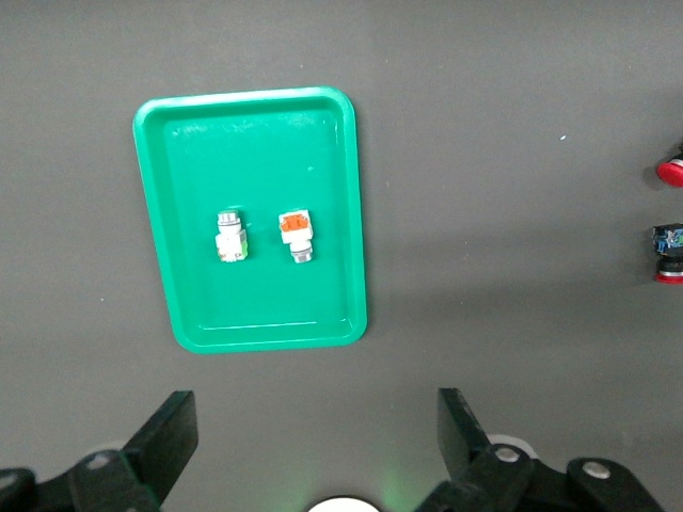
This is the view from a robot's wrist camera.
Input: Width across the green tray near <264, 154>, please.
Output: approx. 0.262 metres
